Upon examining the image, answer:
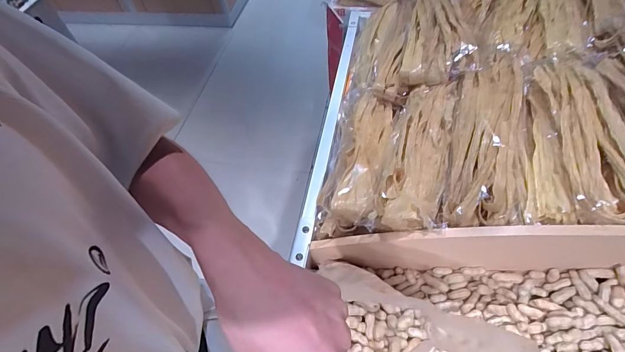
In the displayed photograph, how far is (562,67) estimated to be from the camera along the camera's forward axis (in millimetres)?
635

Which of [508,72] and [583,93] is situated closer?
[583,93]

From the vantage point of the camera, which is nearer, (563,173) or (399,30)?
(563,173)

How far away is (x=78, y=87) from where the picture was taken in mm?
264

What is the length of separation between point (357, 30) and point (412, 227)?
0.704 meters

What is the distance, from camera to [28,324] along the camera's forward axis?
160 millimetres

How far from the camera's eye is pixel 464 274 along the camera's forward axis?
54.8 cm

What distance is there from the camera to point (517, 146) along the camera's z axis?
55.8 centimetres

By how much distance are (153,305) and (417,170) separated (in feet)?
1.356

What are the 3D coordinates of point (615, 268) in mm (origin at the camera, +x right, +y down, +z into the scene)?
(412, 126, 470)

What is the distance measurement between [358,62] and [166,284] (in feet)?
2.496

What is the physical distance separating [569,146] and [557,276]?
0.630ft

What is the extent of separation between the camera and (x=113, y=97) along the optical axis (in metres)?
0.277

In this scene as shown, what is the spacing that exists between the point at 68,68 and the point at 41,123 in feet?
0.270

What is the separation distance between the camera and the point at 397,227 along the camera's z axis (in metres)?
0.518

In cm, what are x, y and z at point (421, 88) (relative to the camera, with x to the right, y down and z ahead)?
(21.8, -17.6, 69.4)

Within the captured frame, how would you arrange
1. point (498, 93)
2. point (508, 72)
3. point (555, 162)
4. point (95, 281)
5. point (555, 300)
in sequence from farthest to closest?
point (508, 72) > point (498, 93) > point (555, 162) > point (555, 300) > point (95, 281)

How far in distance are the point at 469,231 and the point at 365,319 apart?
187mm

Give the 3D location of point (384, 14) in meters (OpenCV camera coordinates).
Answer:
(0.196, -0.440, 0.943)

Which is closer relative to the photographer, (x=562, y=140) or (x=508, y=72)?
(x=562, y=140)

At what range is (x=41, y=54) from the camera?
240mm

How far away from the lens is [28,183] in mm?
173

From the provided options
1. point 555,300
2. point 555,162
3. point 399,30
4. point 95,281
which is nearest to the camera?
point 95,281
